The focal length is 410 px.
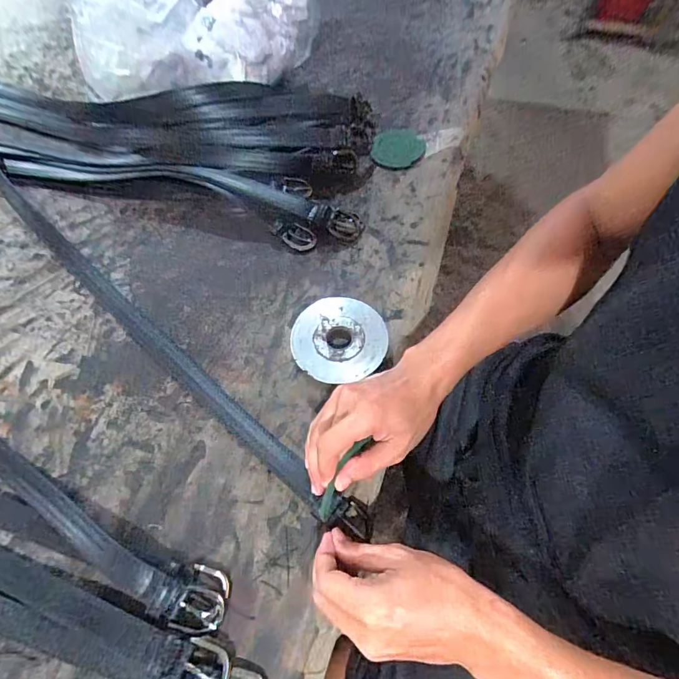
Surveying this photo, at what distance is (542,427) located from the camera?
0.377 metres

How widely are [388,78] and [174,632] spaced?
742 millimetres

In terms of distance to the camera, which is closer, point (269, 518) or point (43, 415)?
point (269, 518)

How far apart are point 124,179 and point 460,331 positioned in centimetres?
46.3

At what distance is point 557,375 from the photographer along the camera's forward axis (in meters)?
0.363

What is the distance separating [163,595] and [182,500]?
7.4 centimetres

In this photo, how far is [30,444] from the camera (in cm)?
39.2

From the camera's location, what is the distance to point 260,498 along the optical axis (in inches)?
14.33

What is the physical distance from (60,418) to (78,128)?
43.5 centimetres

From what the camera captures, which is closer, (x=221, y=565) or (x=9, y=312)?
(x=221, y=565)

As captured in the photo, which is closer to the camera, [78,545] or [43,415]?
[78,545]

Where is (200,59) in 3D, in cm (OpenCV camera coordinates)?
(-18.3, -36.9, 54.6)

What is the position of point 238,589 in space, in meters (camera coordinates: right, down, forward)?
(-0.080, 0.198, 0.328)

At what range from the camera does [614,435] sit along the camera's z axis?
300 mm

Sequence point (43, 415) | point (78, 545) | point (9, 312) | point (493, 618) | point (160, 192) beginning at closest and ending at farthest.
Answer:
point (493, 618), point (78, 545), point (43, 415), point (9, 312), point (160, 192)

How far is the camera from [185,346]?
0.439m

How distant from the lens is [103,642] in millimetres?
306

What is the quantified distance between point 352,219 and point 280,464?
298mm

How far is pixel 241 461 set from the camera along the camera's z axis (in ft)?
1.239

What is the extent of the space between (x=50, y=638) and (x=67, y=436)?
6.37 inches

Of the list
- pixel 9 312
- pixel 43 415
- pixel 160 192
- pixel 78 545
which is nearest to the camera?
pixel 78 545

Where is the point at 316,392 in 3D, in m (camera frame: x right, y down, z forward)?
(-0.022, 0.053, 0.409)

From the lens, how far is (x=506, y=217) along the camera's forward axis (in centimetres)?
151.9
